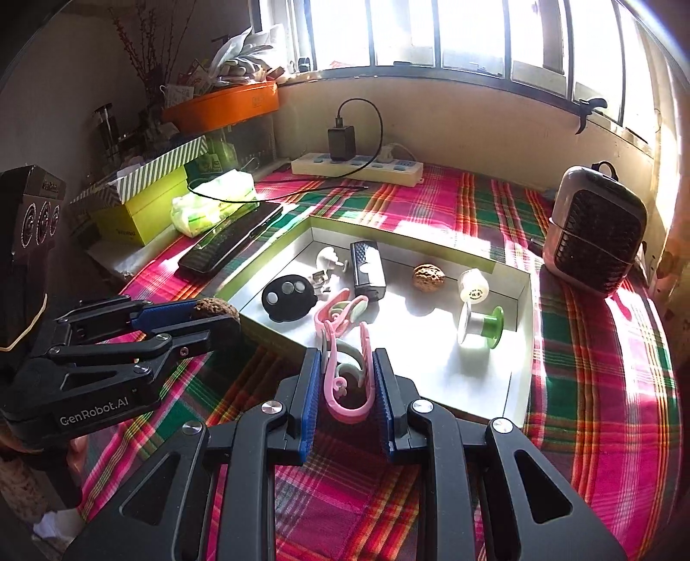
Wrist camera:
**closest to cam between the spot at pixel column 174, row 162 and the pink clip at column 341, row 384?**
The pink clip at column 341, row 384.

**closest to cam between the spot at pixel column 400, row 230 and the spot at pixel column 206, row 393?**
The spot at pixel column 206, row 393.

**closest to cam between the spot at pixel column 367, row 353 and the spot at pixel column 409, row 193?**
The spot at pixel column 367, row 353.

**closest to cam between the spot at pixel column 515, row 93 and the spot at pixel column 286, row 276?**
The spot at pixel column 286, row 276.

**how far is the spot at pixel column 409, row 193 from the pink clip at column 341, row 384 in real life
[mm]**
About 363 mm.

